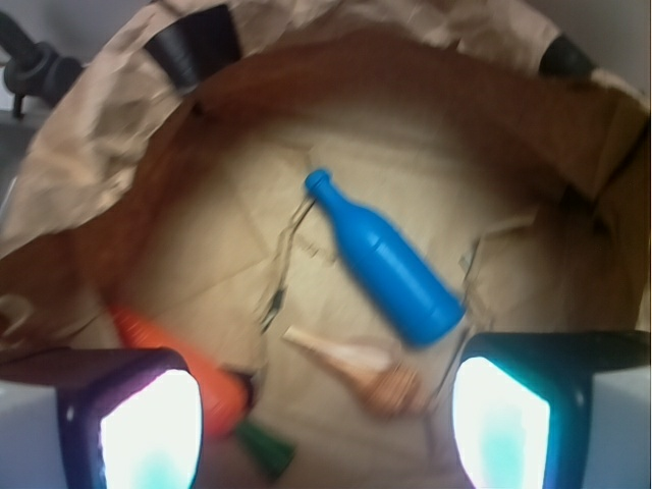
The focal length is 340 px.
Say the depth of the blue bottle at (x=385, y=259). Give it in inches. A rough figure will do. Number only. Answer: 8
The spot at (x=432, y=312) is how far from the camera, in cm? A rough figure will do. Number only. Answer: 19
